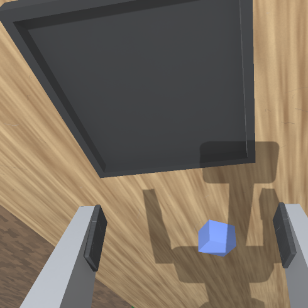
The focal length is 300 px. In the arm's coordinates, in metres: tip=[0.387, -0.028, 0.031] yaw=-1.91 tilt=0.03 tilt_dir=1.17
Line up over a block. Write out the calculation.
Block: pixel (216, 238)
Where the gripper would land: (192, 112)
Gap right in the image ≈ 0.021 m
Gap up in the image ≈ -0.129 m
Image right, in the arm's axes = (cos(yaw), sin(yaw)) = (cos(-1.91), sin(-1.91)) = (-0.333, -0.943)
Image up, in the arm's axes = (-sin(yaw), cos(yaw)) = (0.943, -0.333)
Move = gap right × image right + gap up × image up = 0.021 × (-0.333, -0.943) + (-0.129) × (0.943, -0.333) = (-0.129, 0.023) m
Goal = tip + move = (0.387, -0.028) + (-0.129, 0.023) = (0.258, -0.005) m
Distance to move = √((-0.129)² + 0.023²) = 0.131 m
Lined up before moving (within 0.02 m)? 0.131 ≥ 0.02, so no
